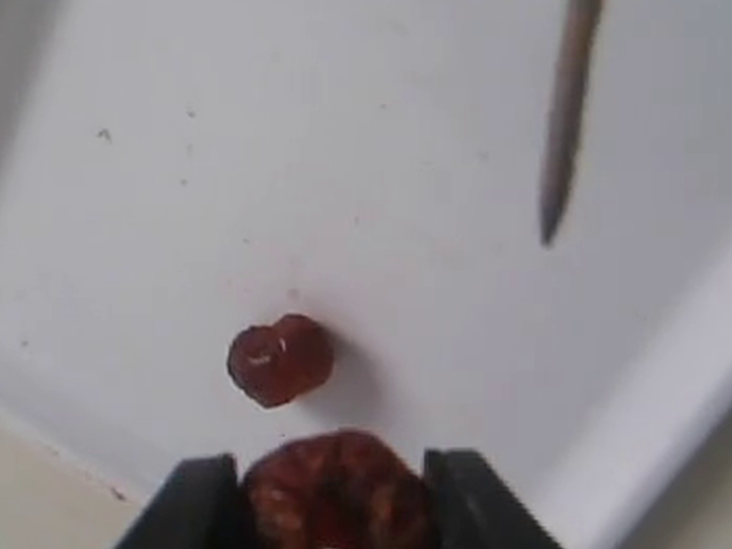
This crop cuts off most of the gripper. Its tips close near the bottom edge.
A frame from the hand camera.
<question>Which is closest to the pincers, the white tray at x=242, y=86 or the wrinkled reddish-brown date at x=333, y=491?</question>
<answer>The wrinkled reddish-brown date</answer>
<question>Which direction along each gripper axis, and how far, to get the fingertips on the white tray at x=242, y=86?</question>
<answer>Left 1.8 cm; up 2.6 cm; forward 13.2 cm</answer>
